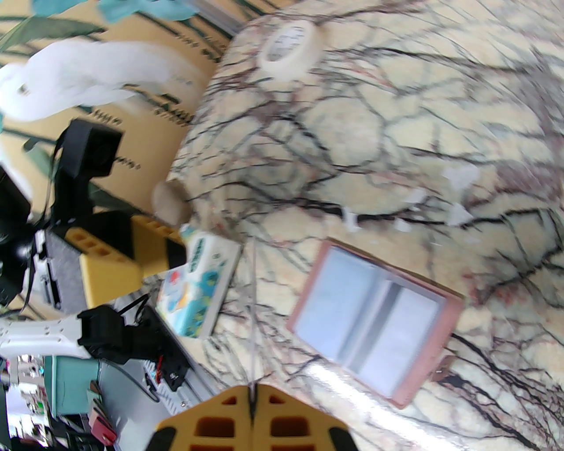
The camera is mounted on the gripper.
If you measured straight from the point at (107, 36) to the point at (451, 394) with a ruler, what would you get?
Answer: 86.9cm
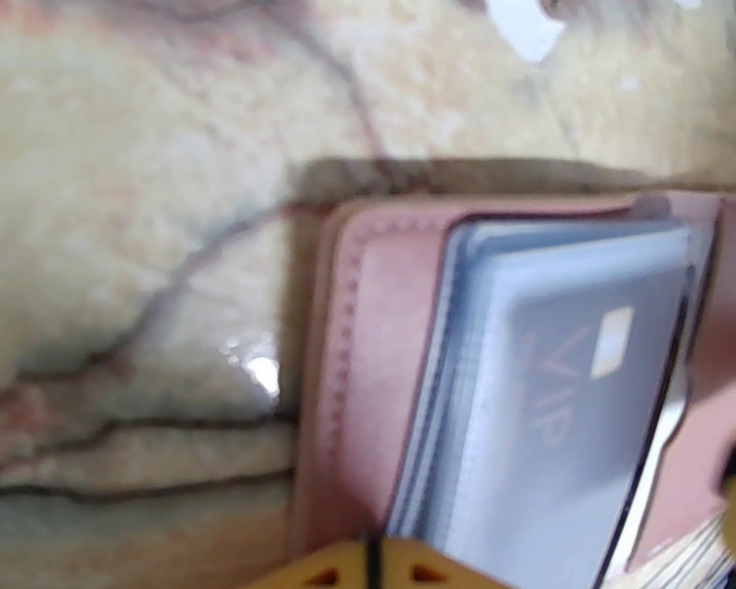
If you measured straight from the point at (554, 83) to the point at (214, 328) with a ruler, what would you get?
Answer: 6.2cm
